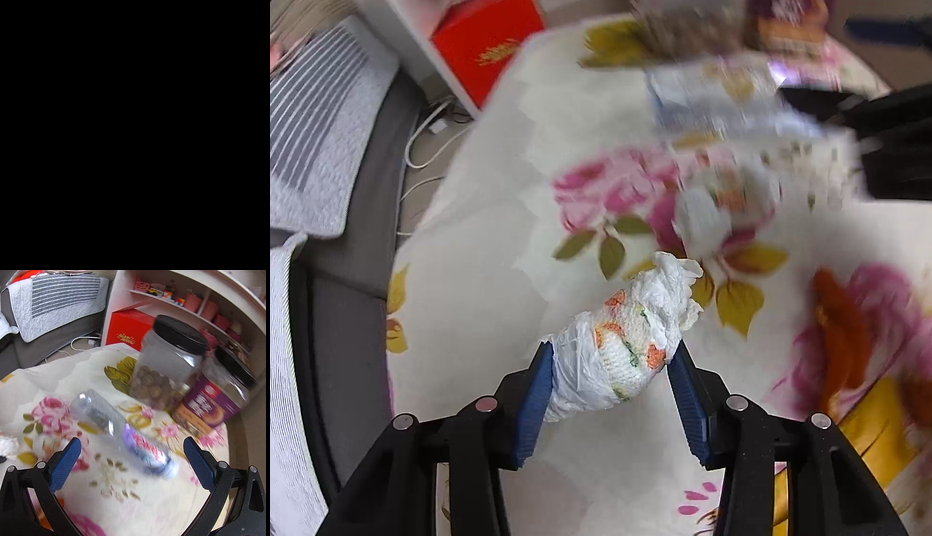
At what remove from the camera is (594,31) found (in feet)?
0.850

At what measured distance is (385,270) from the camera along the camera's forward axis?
483 millimetres

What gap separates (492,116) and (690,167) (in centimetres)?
21.6

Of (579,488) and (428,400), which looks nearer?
(579,488)

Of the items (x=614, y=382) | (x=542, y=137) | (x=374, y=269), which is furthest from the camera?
(x=374, y=269)

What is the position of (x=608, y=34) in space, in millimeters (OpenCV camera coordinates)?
(5, -264, 253)

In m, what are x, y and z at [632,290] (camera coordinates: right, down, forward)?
(0.012, 0.009, 0.109)

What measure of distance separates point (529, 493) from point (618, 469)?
5.9 centimetres

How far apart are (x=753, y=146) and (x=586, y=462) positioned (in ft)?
0.764

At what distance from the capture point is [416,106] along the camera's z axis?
2.359 ft

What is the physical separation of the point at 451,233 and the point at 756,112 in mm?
265

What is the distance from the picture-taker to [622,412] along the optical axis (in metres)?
0.140

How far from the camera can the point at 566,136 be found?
0.228 m

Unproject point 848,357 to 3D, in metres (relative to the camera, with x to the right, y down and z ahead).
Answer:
(0.129, 0.046, 0.106)

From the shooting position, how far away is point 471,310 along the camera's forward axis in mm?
181

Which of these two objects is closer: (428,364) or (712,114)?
(428,364)

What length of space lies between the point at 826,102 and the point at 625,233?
131 mm

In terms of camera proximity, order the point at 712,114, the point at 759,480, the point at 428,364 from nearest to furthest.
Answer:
the point at 759,480 → the point at 428,364 → the point at 712,114

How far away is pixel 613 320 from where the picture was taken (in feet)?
0.346

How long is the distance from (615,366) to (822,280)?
0.126 meters

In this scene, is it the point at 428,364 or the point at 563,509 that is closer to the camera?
the point at 563,509

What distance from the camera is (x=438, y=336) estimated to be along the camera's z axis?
0.181 m

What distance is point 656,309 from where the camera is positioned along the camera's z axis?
0.336 ft
